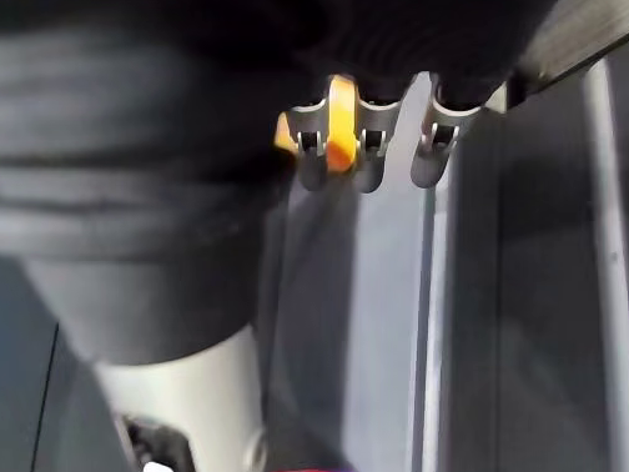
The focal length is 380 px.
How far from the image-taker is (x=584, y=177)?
467 millimetres

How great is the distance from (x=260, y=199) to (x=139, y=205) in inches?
0.72

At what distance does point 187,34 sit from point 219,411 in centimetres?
6.4

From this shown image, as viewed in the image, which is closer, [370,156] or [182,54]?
[182,54]

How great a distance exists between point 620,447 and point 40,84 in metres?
0.54

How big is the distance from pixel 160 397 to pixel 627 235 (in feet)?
1.67

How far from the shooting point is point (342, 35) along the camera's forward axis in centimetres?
6.1

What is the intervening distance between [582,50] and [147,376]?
801mm

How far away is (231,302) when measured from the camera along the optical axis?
0.07 m

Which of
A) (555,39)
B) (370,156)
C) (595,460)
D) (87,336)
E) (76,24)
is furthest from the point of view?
(555,39)

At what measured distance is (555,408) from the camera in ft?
1.45

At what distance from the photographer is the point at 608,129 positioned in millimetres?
451

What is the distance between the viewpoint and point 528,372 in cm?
47.7

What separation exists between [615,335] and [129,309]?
50.9 cm

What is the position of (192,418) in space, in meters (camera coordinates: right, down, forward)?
(-0.023, 0.035, 0.069)

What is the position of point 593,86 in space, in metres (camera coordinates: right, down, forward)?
(0.340, -0.181, 0.473)

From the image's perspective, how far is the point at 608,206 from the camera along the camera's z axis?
1.439 feet

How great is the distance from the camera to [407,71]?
0.07 metres

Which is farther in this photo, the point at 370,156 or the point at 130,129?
the point at 370,156

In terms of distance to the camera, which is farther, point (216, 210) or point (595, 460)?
point (595, 460)

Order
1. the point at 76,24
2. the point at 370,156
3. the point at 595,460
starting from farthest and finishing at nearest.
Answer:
1. the point at 595,460
2. the point at 370,156
3. the point at 76,24

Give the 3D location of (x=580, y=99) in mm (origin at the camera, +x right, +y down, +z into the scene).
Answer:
(333, -170, 485)

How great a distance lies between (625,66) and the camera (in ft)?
1.46
